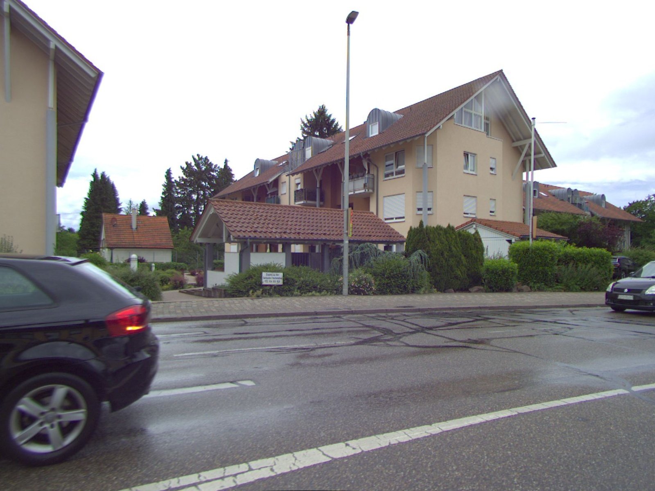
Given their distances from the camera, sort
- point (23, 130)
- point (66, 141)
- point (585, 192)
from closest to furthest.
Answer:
point (23, 130), point (66, 141), point (585, 192)

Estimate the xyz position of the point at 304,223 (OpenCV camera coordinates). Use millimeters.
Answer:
(-941, -877, 16361)

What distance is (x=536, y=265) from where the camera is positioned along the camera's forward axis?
17.2 meters

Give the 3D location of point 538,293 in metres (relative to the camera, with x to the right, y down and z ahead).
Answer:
(7.44, 1.63, 14.56)

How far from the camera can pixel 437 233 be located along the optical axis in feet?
54.2

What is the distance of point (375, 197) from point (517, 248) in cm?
1157

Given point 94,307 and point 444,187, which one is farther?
point 444,187

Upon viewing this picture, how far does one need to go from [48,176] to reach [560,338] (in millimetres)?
16723

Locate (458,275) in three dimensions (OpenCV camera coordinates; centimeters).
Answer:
(536, 119, 1676)

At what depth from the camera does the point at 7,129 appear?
14356 millimetres

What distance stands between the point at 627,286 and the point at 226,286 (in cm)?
1185

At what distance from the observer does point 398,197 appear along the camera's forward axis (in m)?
26.1

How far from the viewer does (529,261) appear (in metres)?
17.3

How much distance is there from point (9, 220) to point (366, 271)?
13.2 m

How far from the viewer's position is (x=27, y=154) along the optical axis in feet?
48.2

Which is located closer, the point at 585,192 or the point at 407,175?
the point at 407,175

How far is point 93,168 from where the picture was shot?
6555 cm

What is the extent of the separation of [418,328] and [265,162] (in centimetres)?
3361

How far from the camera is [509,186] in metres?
31.2

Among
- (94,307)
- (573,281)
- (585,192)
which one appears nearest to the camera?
(94,307)

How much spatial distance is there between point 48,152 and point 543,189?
58521mm

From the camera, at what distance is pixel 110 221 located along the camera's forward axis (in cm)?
5038

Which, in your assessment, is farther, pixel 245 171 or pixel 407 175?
pixel 245 171
